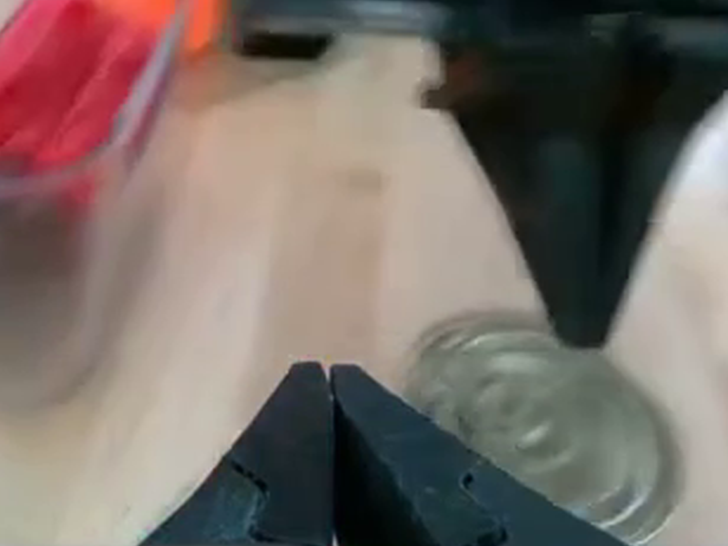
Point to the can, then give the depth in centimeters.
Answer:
(547, 419), 29.2 centimeters

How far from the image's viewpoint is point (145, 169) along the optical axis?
1.126 feet

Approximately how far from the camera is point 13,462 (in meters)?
0.228

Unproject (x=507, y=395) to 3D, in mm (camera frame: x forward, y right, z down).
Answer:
(295, 52, 45)

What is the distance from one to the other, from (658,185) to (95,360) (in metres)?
0.186

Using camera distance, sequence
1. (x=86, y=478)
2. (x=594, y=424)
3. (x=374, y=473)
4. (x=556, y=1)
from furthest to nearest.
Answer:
(x=594, y=424) > (x=86, y=478) > (x=556, y=1) > (x=374, y=473)

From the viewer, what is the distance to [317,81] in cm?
42.8

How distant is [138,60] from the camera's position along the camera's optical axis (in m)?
0.260

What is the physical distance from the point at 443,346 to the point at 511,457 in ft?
0.169

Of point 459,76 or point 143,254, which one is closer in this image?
point 459,76

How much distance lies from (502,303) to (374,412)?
24.7cm

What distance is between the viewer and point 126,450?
24.1cm

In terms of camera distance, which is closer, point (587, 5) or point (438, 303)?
point (587, 5)

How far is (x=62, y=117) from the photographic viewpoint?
0.249m

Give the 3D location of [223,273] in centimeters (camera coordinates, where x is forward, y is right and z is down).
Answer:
(30.7, -5.8, 0.0)

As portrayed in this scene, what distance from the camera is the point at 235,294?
301mm

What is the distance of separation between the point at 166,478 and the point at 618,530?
14.8cm

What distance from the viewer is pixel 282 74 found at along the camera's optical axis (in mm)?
426
